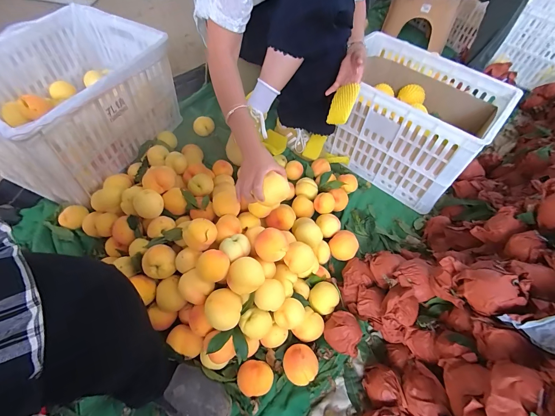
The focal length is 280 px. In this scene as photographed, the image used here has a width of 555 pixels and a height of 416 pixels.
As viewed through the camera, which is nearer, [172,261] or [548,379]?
[548,379]

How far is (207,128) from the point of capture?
103.9 cm

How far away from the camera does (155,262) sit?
2.005 ft

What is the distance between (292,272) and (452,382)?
0.344 metres

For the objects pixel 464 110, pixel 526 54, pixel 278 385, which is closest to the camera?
pixel 278 385

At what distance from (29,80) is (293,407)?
113.6 centimetres

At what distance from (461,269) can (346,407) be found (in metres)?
0.375

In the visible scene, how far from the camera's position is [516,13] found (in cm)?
114.2

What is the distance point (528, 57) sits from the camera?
142.7 centimetres

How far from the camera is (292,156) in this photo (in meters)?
1.048

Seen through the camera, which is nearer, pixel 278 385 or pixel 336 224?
pixel 278 385

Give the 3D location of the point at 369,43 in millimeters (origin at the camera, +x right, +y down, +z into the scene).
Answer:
(330, -592, 1024)

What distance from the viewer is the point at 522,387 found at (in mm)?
416

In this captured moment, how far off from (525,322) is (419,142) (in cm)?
50.2

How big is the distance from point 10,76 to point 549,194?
4.663 ft

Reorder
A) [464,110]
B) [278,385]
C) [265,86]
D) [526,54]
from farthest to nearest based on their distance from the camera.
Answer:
[526,54], [464,110], [265,86], [278,385]

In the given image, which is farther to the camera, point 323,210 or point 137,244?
point 323,210

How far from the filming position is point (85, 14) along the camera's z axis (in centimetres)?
86.6

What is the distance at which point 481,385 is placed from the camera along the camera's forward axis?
0.452 m

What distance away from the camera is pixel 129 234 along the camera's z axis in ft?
2.305

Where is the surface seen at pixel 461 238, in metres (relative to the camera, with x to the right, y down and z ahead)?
(0.509, 0.085, 0.786)

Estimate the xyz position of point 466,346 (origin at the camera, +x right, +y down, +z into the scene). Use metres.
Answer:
(0.344, 0.251, 0.518)

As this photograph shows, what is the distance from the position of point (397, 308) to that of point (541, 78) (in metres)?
1.608
